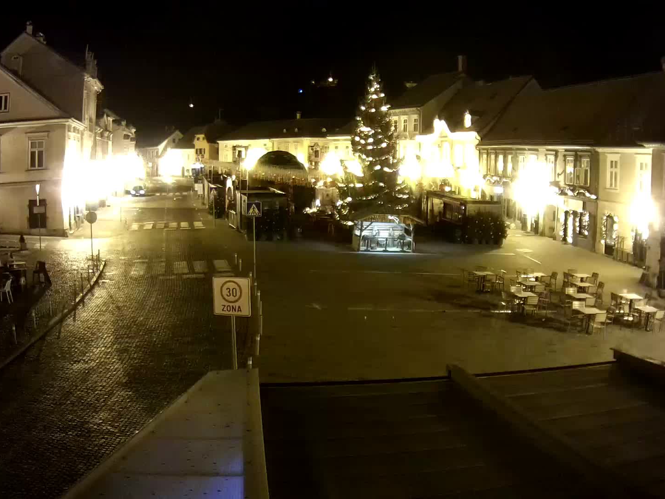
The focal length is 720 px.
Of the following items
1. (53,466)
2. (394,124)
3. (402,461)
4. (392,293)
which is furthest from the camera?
(394,124)

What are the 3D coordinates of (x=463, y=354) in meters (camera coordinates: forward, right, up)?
(17.13, 3.15, -2.52)

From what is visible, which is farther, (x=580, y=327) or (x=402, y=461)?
(x=580, y=327)

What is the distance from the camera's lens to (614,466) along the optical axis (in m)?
6.89

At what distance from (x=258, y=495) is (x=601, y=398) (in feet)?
19.4

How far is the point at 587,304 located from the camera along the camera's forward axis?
837 inches

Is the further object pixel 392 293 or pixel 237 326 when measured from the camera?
pixel 392 293

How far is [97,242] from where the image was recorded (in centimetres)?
3750

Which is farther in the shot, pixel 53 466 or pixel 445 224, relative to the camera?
pixel 445 224

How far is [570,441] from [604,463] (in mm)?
563

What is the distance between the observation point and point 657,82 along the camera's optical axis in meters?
36.2

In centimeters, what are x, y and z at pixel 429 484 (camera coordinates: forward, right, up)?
(673, 92, -222)

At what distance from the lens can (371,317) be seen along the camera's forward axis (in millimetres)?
21202

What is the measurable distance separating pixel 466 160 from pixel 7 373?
143 ft

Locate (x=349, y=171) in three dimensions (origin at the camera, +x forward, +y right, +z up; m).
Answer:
(47.45, 1.12, 5.15)

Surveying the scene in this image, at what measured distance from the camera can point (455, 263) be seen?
32337 mm

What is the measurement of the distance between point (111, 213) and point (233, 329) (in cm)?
4577

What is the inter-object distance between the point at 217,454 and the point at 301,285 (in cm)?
1899

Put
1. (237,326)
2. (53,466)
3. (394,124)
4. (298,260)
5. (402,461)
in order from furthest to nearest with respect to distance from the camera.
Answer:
(394,124) → (298,260) → (237,326) → (53,466) → (402,461)

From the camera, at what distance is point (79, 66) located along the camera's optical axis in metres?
42.7

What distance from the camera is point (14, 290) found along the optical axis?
2428cm

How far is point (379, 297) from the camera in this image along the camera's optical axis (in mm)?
24245

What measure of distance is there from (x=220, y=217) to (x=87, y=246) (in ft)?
52.8
